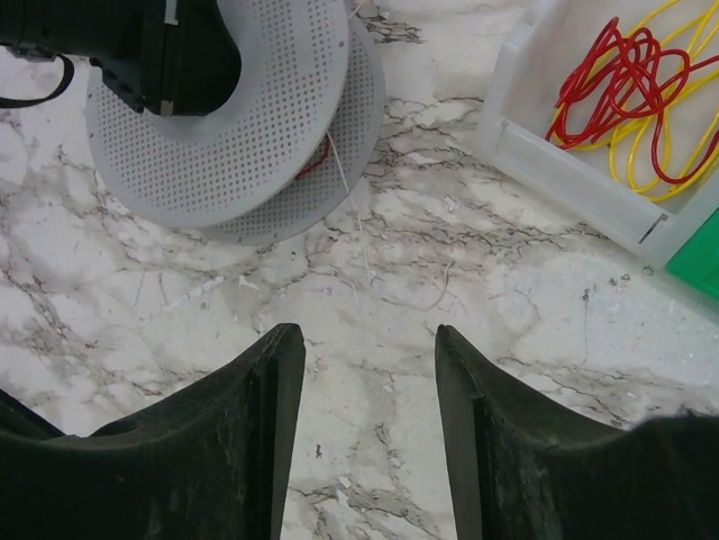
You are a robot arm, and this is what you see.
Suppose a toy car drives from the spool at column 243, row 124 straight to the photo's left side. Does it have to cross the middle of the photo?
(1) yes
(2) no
2
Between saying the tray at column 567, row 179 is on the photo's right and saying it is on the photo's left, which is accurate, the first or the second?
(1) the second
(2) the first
2
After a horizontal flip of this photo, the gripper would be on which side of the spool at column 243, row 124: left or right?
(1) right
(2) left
2
